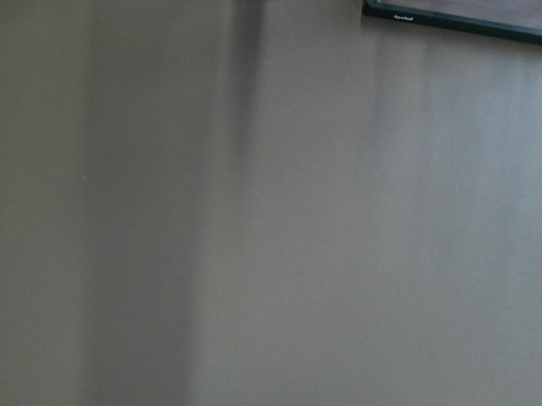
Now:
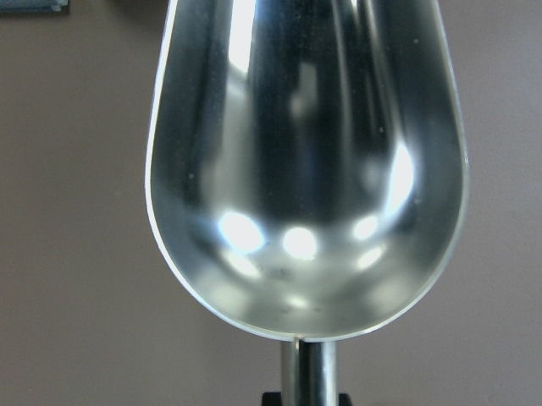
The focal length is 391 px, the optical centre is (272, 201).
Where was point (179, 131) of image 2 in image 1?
moved
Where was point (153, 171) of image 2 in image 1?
moved
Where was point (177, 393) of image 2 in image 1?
out of view
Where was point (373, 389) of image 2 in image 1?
out of view
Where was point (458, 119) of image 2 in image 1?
moved
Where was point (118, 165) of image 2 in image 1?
out of view
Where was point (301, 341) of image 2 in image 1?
moved
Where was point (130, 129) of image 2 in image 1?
out of view
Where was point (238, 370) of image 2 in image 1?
out of view
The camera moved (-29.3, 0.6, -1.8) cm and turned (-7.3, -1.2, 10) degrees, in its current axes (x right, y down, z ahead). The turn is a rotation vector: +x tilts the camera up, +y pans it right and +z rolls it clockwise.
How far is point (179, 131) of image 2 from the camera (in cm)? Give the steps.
Match in image 1: it moved, so can't triangulate
Estimated depth ~ 10.8 cm
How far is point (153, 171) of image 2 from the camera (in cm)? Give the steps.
Match in image 1: it moved, so can't triangulate
Estimated depth ~ 10.3 cm
